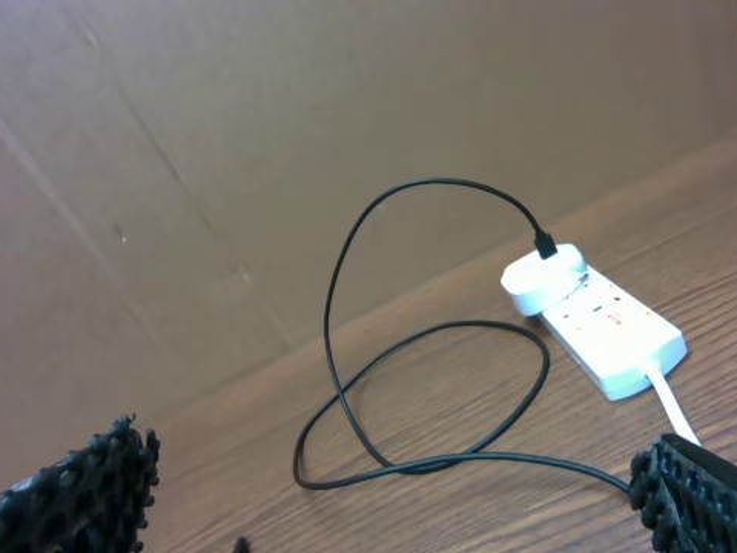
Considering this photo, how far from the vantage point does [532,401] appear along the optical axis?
1.186 feet

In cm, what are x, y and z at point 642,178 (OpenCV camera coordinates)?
(33.5, -11.9, 58.1)

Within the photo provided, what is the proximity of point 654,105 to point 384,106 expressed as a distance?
1.077ft

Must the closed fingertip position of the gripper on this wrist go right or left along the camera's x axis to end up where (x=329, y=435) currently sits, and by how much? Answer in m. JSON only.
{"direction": "left", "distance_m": 0.042}

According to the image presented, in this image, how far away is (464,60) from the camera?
0.560m

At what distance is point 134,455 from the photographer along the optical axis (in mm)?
90

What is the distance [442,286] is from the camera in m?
0.604

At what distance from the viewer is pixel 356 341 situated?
1.946ft

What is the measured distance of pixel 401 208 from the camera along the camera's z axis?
61.4 cm

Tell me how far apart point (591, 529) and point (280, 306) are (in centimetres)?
46.9

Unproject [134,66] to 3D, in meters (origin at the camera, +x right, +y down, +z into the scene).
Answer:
(-0.254, -0.229, 0.561)

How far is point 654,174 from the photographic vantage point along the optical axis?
57.6cm

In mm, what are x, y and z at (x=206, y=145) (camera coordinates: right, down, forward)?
(-185, -151, 588)

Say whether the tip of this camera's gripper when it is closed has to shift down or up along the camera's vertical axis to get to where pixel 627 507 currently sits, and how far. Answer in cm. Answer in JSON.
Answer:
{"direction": "down", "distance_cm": 9.0}

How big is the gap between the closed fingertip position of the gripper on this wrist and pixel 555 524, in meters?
0.227

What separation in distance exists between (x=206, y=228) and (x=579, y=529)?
0.512m

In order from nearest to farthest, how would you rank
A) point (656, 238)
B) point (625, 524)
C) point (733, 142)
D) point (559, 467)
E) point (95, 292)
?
point (625, 524)
point (559, 467)
point (656, 238)
point (733, 142)
point (95, 292)

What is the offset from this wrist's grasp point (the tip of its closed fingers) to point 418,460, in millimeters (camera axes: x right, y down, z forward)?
(30, 103, 277)

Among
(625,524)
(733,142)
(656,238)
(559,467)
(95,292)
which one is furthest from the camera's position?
(95,292)

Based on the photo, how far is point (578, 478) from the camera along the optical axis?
28.7cm

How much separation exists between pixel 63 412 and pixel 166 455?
0.208m

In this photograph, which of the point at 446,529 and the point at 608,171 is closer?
the point at 446,529

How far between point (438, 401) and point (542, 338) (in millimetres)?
104

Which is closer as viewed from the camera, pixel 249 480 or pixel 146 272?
pixel 249 480

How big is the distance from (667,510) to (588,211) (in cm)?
55.1

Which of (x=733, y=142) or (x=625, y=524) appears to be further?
(x=733, y=142)

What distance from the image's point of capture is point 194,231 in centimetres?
62.0
